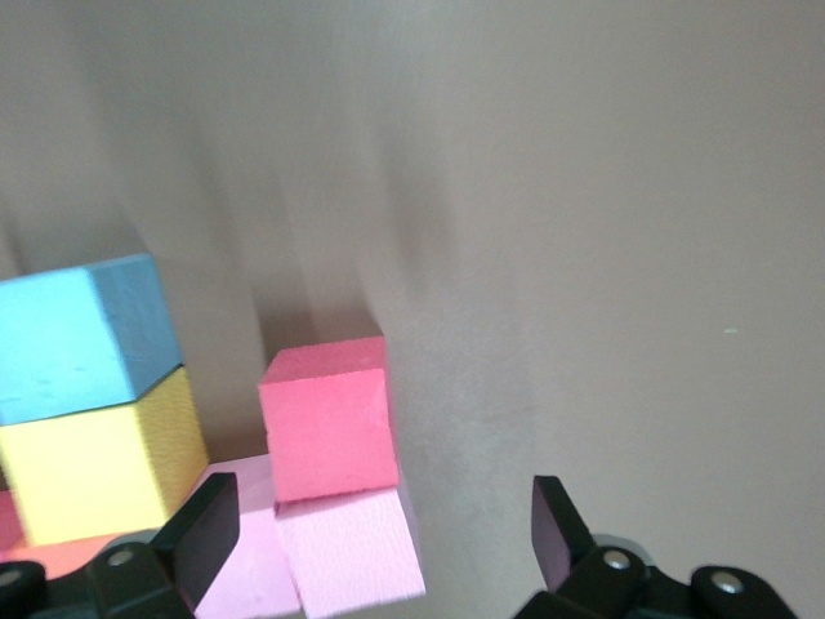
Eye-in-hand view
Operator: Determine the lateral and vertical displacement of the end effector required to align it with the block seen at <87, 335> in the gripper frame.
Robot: 13.6 cm to the left, 4.8 cm up
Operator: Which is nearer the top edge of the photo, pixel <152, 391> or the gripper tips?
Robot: pixel <152, 391>
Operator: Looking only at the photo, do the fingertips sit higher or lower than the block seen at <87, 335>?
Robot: lower
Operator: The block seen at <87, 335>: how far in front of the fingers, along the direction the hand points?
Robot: 6.0 cm
